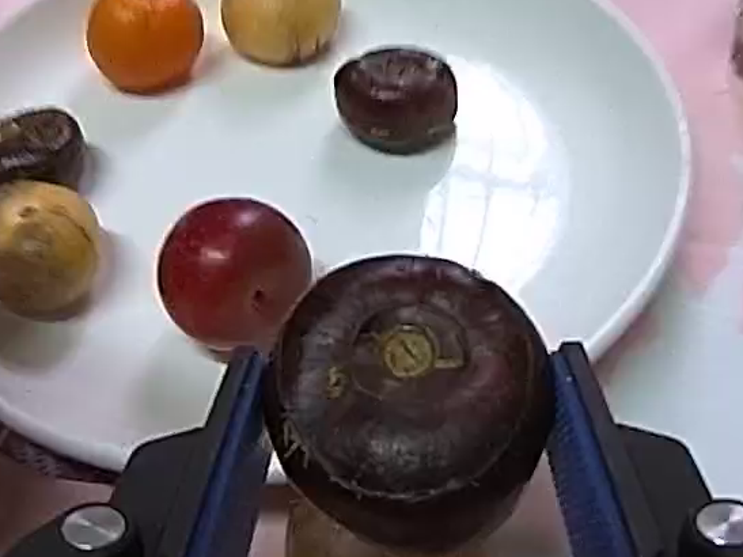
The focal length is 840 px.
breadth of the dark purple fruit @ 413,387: 1.5 in
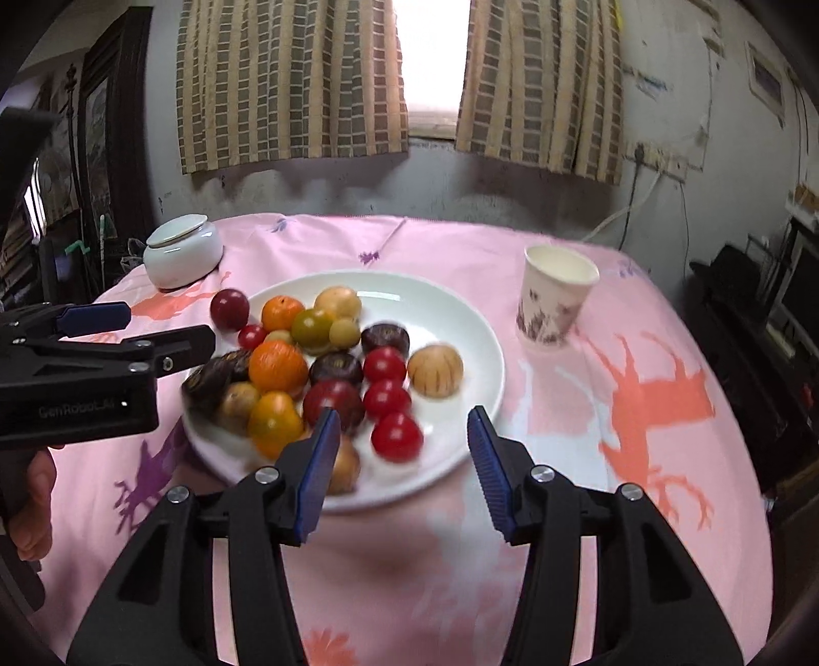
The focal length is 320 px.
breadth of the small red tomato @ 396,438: 1.2 in
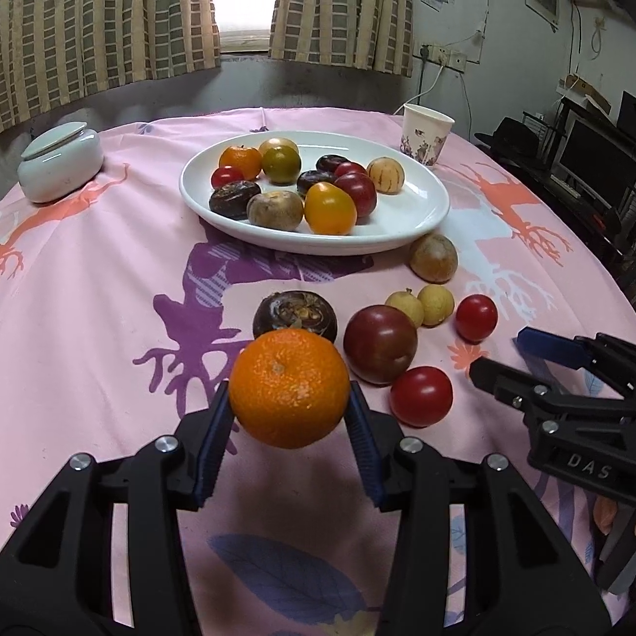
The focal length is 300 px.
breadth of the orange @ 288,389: 1.7 in
